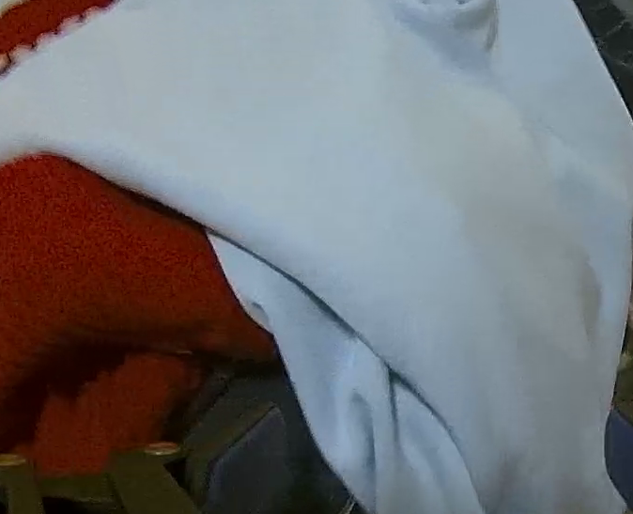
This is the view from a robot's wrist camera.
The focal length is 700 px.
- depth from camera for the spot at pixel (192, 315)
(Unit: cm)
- Its depth is about 20.5 cm.
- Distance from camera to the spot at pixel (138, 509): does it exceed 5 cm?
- yes
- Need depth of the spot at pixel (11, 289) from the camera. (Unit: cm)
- It's about 21.4 cm away.
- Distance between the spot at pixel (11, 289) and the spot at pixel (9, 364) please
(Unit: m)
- ~0.028 m
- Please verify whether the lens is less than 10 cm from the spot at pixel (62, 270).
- no
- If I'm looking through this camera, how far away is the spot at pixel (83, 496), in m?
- Somewhere near 0.092 m.
